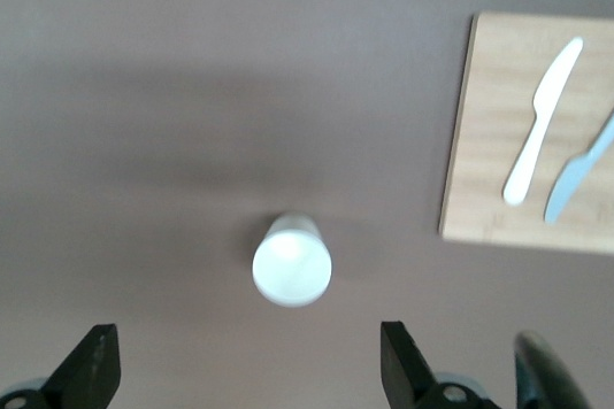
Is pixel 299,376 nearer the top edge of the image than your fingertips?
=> No
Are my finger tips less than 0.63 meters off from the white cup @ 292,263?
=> Yes
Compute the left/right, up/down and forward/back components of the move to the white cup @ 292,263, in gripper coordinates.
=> 0.027 meters right, then 0.066 meters down, then 0.266 meters forward
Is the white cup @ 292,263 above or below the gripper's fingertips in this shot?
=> Above
